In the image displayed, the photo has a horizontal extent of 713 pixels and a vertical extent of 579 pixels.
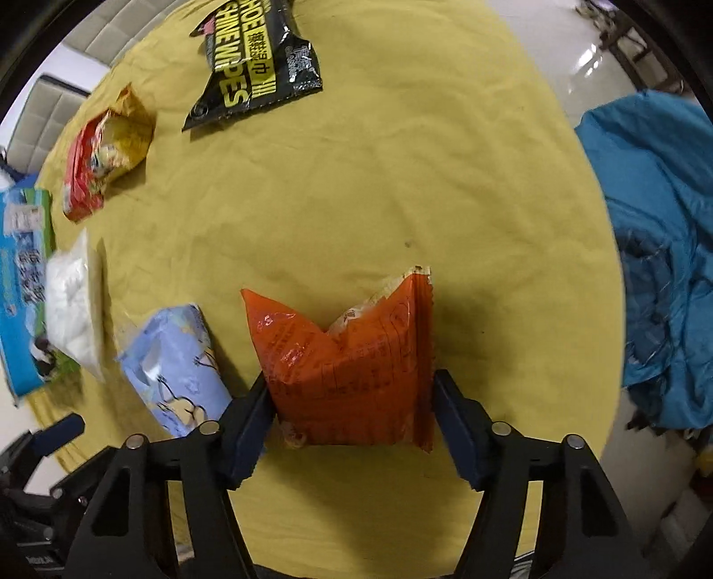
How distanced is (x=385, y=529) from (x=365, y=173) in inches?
8.89

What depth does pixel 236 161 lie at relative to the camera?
0.121 metres

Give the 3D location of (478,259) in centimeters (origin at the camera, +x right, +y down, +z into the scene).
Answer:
(5.1, -1.8, 10.4)

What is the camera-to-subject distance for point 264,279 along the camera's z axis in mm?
125

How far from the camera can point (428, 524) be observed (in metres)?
0.142

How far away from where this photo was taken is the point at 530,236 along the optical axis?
0.099 meters

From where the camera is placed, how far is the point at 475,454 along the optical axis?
0.065 meters

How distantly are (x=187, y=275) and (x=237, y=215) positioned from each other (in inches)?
1.89

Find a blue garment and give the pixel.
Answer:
[659, 249]

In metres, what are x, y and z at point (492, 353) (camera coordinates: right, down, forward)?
(0.062, 0.023, 0.110)

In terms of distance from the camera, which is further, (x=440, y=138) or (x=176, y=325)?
(x=176, y=325)

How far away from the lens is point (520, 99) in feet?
0.286

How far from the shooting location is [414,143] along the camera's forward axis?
101 millimetres

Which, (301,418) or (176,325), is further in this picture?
(176,325)

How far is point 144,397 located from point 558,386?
239 millimetres

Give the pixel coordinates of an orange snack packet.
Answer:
[351, 361]

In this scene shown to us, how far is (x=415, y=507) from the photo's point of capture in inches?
5.55

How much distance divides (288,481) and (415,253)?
16.3 cm
